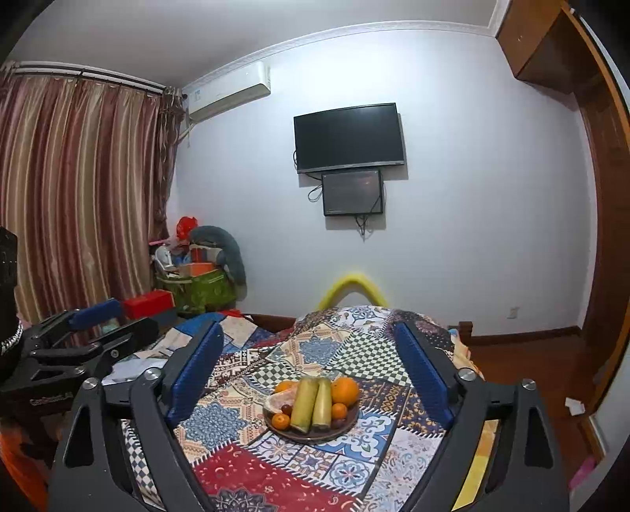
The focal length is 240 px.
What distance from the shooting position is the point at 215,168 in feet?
6.263

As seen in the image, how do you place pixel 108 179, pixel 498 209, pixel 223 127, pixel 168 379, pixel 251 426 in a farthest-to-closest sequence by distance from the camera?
pixel 223 127
pixel 108 179
pixel 498 209
pixel 251 426
pixel 168 379

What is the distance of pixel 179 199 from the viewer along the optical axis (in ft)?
6.951

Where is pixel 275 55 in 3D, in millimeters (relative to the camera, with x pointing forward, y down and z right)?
(1507, -1756, -274)

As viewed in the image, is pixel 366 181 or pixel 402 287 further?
pixel 402 287

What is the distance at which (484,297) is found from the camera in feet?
4.481

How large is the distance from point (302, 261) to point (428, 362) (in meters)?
1.695

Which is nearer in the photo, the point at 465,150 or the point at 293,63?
the point at 465,150

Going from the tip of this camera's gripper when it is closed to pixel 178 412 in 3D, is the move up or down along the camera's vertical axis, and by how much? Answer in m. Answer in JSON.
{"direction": "down", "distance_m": 0.017}

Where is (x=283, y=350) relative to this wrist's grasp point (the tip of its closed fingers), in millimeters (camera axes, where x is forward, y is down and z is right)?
(556, 223, -72)

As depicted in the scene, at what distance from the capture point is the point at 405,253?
1518 millimetres

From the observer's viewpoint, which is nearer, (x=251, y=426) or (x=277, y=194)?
(x=251, y=426)

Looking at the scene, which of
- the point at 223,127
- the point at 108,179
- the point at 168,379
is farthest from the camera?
the point at 223,127

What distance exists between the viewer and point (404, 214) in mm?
1471

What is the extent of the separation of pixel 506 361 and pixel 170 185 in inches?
125.34

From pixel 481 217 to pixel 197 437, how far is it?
1.750 m

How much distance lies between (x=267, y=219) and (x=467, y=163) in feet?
4.900

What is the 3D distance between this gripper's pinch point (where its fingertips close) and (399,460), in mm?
360

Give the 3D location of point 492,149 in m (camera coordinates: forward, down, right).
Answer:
(1.143, -0.748, 1.230)

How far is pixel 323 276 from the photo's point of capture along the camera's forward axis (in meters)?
1.750

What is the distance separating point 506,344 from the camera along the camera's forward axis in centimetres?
132.1

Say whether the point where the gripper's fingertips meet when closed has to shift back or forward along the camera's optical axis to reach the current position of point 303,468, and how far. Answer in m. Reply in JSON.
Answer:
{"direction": "forward", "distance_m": 0.158}

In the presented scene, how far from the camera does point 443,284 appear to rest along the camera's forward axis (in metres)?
1.459

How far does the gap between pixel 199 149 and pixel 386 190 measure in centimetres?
169.4

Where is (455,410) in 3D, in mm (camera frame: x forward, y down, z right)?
(66, 55, 55)

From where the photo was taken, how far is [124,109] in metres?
1.360
